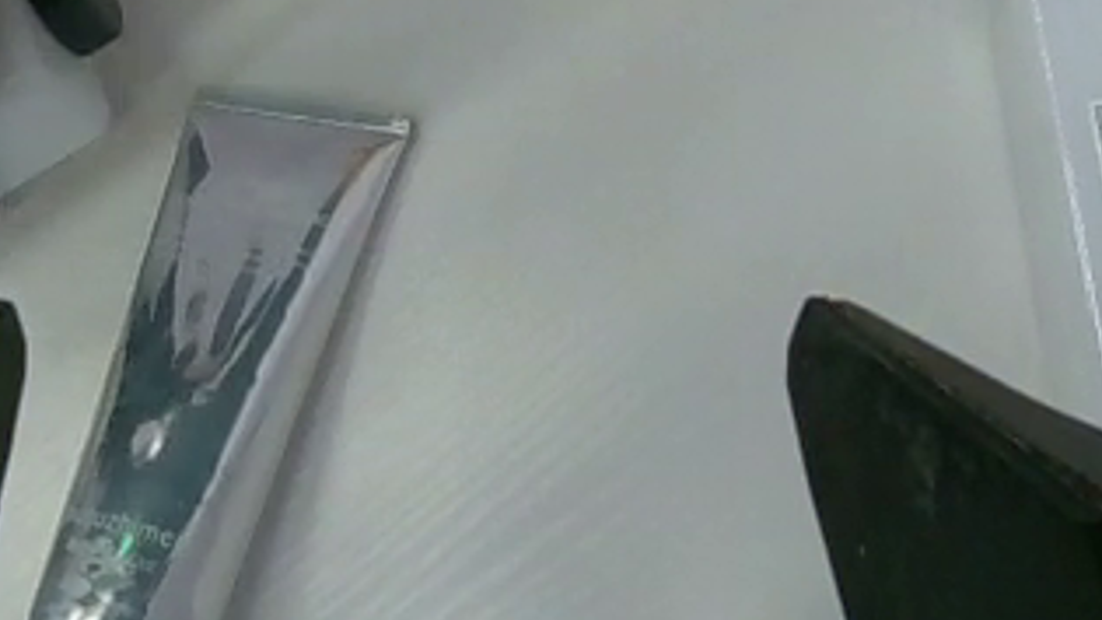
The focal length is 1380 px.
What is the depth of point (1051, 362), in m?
0.35
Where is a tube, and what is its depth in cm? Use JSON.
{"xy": [211, 390], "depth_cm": 38.6}
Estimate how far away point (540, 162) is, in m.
0.41
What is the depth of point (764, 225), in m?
0.39
